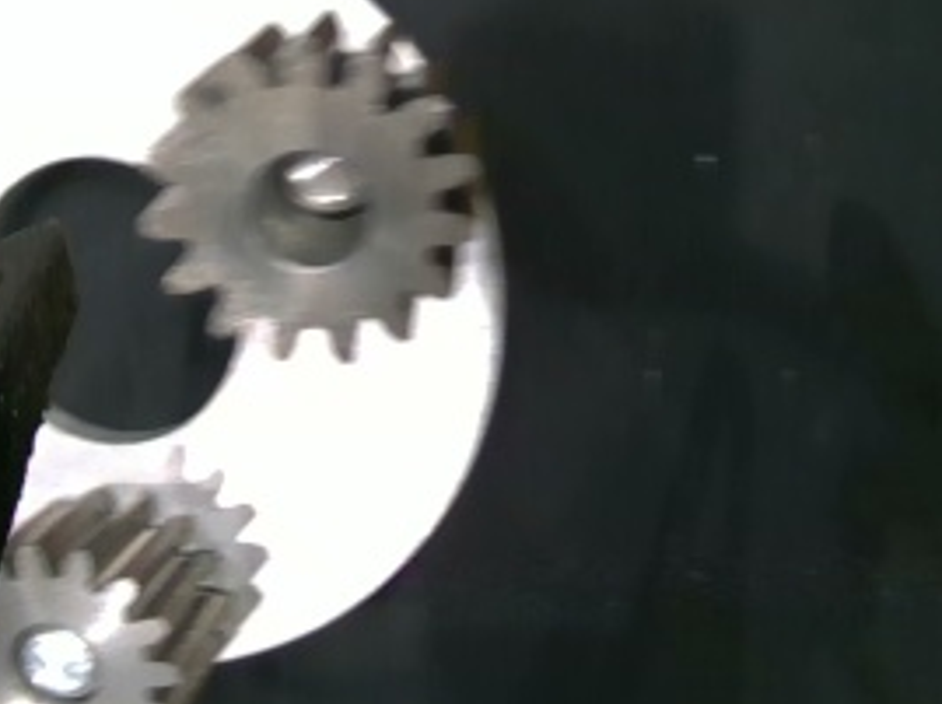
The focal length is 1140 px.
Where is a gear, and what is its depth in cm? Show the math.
Location: (299, 166)
Opposite edges: (165, 137), (459, 240)
Span in the image = sqrt((459 - 165)^2 + (240 - 137)^2) = 312 px
Physical span ≈ 4.0 cm
Distance from the camera = focal length * physical span / span in the image = 1140 * 4.0 / 312 = 14.6 cm
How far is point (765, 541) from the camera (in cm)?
19.4
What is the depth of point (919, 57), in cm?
17.5
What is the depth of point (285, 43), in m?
0.150
